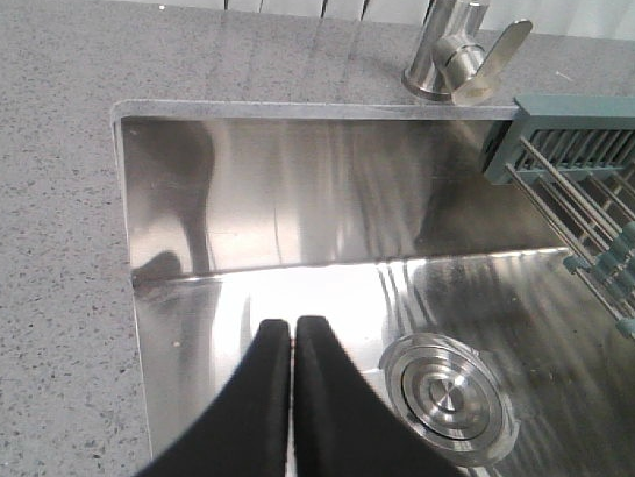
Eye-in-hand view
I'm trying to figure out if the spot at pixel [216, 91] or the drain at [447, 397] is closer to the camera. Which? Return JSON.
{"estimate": "spot at pixel [216, 91]"}
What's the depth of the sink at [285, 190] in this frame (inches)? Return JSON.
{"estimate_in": 21.4}
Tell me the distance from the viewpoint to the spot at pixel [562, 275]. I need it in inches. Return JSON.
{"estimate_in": 29.0}
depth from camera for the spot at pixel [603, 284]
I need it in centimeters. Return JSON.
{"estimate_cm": 50.6}
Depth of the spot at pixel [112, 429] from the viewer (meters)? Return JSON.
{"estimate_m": 0.249}
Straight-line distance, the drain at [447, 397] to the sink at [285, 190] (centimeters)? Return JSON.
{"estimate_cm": 25.4}
